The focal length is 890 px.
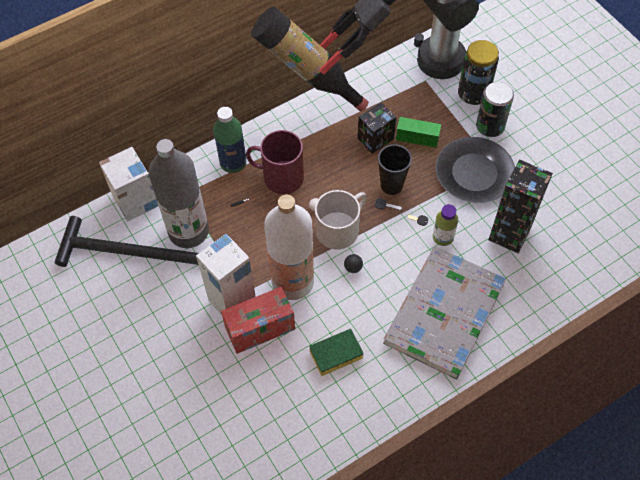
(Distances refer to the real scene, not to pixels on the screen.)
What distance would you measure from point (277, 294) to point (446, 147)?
0.540m

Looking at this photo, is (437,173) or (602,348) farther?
(437,173)

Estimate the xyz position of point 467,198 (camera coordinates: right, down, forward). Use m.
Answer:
(0.318, -0.089, 1.910)

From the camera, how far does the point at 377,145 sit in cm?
197.1

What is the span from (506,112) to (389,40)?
0.865 metres

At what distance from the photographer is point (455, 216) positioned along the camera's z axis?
70.86 inches

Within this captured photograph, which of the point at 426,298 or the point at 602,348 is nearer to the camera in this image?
the point at 602,348

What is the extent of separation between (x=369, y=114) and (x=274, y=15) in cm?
30.9

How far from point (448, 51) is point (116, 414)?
1081 millimetres

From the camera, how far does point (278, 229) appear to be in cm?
159.5

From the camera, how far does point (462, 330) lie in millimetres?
1747

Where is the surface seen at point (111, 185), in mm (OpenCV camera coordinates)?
(-427, -112, 1818)

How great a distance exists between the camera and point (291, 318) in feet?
5.660

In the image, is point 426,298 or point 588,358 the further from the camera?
point 426,298

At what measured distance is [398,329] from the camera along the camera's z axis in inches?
68.88

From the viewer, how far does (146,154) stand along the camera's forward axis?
8.079 ft

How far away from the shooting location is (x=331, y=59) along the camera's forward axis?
5.995 feet

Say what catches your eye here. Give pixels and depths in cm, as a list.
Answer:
- hammer (114, 247): 184.8 cm
- mug (338, 215): 190.4 cm
